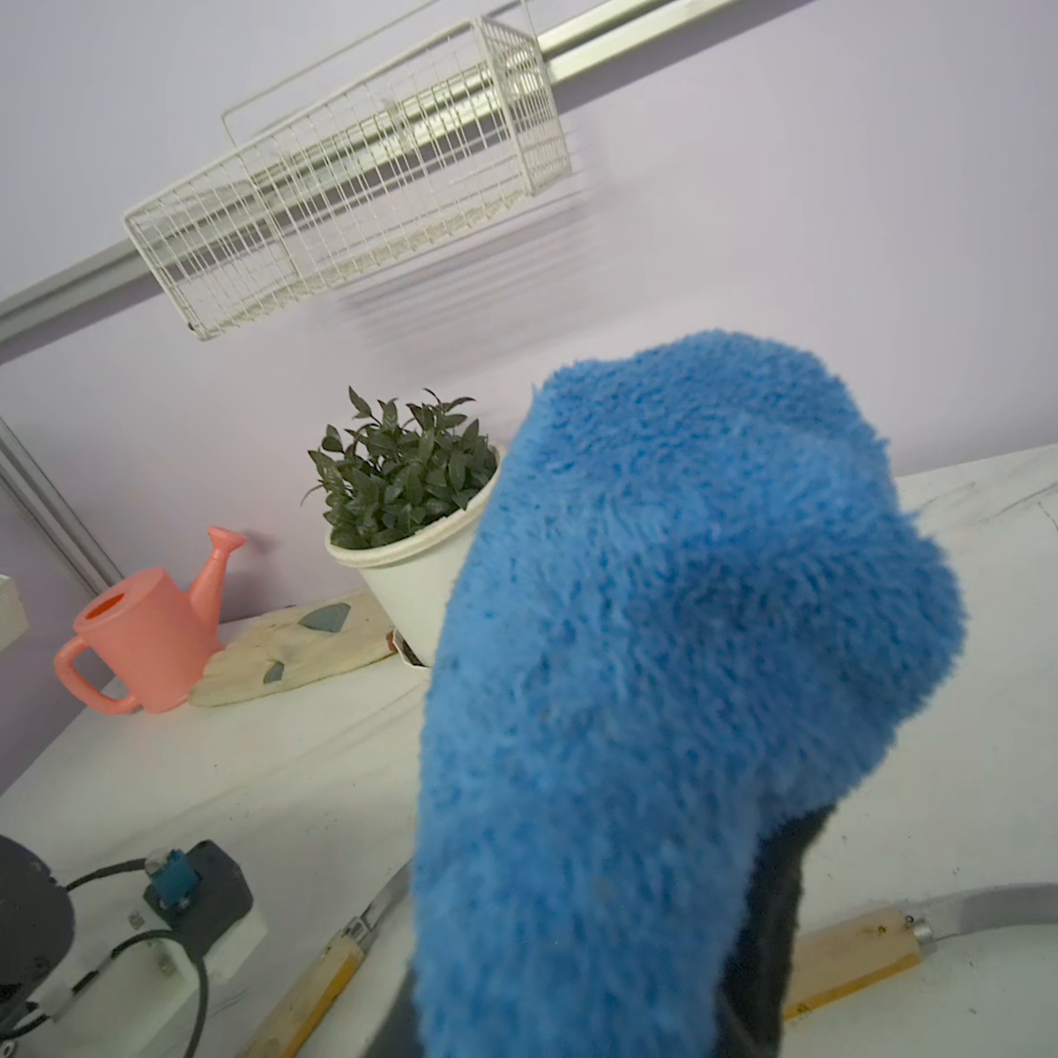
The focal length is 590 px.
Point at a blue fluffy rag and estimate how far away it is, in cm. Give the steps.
Pixel: (704, 622)
Endpoints: (442, 638), (846, 792)
Size in the image = sqrt((846 - 442)**2 + (792 - 638)**2) = 432 px
Physical size ~ 4.6 cm
Distance = focal length * physical size / size in the image = 590 * 4.6 / 432 = 6.3 cm
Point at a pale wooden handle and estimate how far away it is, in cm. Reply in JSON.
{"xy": [845, 957], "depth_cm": 25.5}
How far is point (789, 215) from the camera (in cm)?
47.1
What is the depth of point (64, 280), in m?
0.570
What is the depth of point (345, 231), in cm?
51.9
